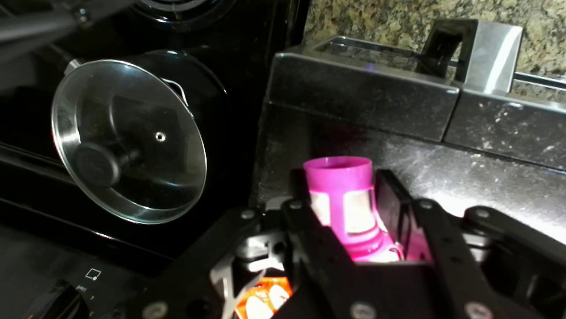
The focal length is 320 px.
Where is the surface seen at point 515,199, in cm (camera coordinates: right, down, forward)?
(12.2, 2.1, 17.2)

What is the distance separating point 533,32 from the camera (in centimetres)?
38.0

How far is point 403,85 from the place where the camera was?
0.540 feet

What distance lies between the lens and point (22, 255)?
1.284ft

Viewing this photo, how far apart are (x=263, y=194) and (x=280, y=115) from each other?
0.176 feet

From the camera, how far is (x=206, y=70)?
0.425 meters

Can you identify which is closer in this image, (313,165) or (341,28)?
(313,165)

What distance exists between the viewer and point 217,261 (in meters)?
0.094

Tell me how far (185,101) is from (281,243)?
10.25 inches

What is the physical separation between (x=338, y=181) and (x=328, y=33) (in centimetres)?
33.9

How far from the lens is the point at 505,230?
0.360 ft

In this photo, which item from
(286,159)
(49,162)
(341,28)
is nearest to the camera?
(286,159)

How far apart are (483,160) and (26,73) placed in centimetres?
63.3

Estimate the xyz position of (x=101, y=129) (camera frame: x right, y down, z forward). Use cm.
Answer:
(-23.6, -4.0, 41.9)

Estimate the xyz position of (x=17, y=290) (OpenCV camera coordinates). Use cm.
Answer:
(-29.8, 14.5, 36.2)

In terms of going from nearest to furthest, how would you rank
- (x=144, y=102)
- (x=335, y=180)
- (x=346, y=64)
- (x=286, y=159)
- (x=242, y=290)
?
(x=242, y=290)
(x=335, y=180)
(x=346, y=64)
(x=286, y=159)
(x=144, y=102)

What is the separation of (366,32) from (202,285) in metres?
0.410

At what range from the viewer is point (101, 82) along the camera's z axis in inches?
14.74

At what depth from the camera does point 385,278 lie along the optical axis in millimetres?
91

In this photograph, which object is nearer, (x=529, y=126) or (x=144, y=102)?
(x=529, y=126)

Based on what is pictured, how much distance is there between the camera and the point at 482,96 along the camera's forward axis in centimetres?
15.9

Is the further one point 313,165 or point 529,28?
point 529,28

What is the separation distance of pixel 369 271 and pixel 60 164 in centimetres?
60.1
